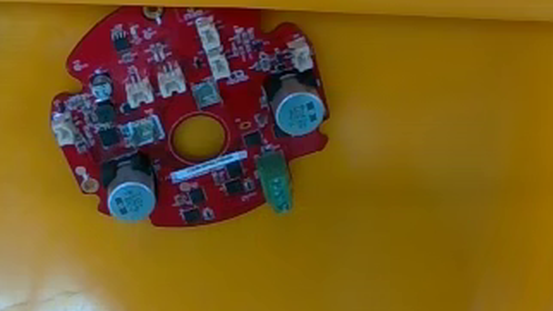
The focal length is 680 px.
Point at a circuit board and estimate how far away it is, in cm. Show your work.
Location: (134, 81)
Edges: (52, 116), (325, 116)
Span in pixels = 325 − 52 = 273 px
True span ≈ 8.9 cm
Distance = focal length × true span ÷ span in pixels = 680 × 8.9 ÷ 273 = 22.2 cm
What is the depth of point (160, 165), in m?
0.239
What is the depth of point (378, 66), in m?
0.239
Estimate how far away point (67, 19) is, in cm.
22.6
